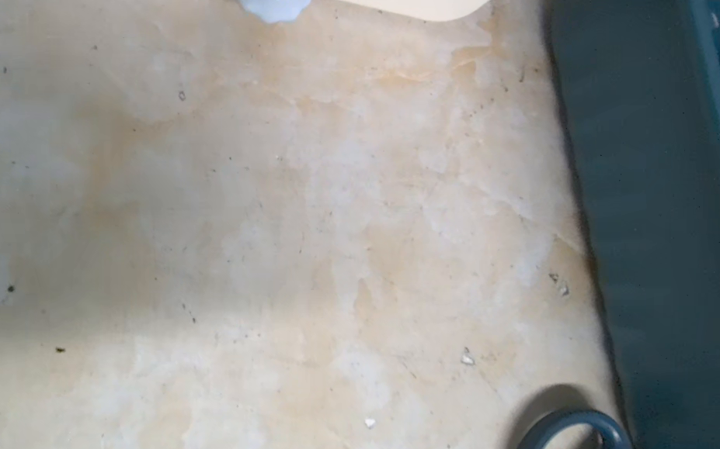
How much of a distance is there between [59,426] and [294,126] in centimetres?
11.9

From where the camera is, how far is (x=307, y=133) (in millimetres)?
191

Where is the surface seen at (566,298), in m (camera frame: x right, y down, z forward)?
(0.080, 0.027, 0.237)

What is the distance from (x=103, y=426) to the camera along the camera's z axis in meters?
0.148

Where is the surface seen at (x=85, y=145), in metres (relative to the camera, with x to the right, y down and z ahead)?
(-0.089, -0.024, 0.153)

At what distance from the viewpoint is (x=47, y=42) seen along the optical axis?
0.150 m

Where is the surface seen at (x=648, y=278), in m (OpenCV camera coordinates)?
(0.100, 0.017, 0.216)

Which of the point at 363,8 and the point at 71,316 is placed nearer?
the point at 71,316

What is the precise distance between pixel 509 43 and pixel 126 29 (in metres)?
0.162

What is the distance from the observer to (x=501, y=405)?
21.5 centimetres

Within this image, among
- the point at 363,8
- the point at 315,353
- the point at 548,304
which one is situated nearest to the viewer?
the point at 315,353

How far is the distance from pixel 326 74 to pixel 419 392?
0.114m

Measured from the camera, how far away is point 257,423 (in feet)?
0.558

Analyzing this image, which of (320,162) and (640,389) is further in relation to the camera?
(640,389)

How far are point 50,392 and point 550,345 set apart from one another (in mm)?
185

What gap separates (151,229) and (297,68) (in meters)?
0.078

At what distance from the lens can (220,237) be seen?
0.171m

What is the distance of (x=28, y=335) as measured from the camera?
14.0 cm

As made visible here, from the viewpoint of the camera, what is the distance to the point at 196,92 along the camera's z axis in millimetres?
172

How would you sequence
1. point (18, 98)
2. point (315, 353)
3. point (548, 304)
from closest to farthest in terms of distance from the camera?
point (18, 98) < point (315, 353) < point (548, 304)

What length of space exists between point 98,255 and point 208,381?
52 mm

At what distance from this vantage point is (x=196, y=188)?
169 mm
